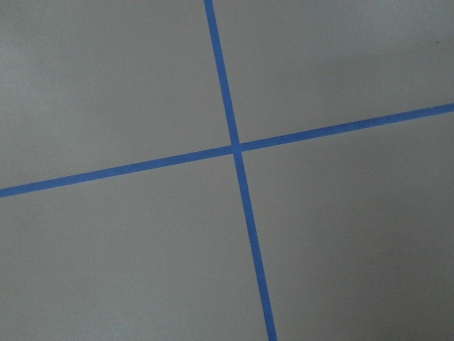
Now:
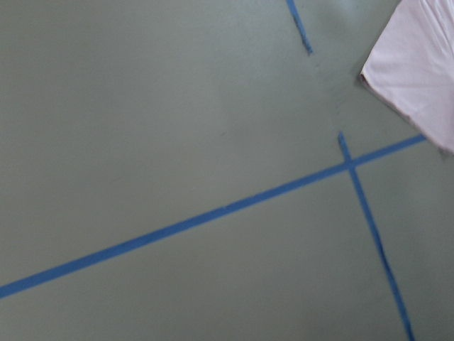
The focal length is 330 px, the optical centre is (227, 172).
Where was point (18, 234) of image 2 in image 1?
[257, 106]
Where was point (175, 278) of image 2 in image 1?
[376, 164]
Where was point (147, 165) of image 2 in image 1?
[363, 62]
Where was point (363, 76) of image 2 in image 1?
out of view
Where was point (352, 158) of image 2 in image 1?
out of view
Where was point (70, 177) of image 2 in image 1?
[299, 66]
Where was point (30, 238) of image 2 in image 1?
[266, 111]
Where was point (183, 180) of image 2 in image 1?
[393, 79]
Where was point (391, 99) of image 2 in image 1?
out of view
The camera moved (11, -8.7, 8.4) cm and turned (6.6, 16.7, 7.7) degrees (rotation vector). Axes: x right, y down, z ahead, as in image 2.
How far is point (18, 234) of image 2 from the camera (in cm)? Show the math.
Same point in image 1: (257, 106)
Lens distortion: small
Without the rotation = (257, 106) rotated by (-6.6, -16.7, -7.7) degrees = (154, 147)
Parallax in x = 154 − 18 = 136 px
Pixels from centre = 154 − 227 = -73 px
Depth = (focal length × move right − pixels from centre × move ahead) / parallax = (330 × 11 − (-73) × 8.4) / 136 = (3630 − (-613.2)) / 136 = 4243.2 / 136 = 31.2 cm
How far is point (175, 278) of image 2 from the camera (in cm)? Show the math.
Same point in image 1: (376, 164)
Lens distortion: small
Without the rotation = (376, 164) rotated by (-6.6, -16.7, -7.7) degrees = (272, 189)
Parallax in x = 272 − 175 = 97 px
Pixels from centre = 272 − 227 = 45 px
Depth = (focal length × move right − pixels from centre × move ahead) / parallax = (330 × 11 − 45 × 8.4) / 97 = (3630 − 378) / 97 = 3252 / 97 = 33.5 cm
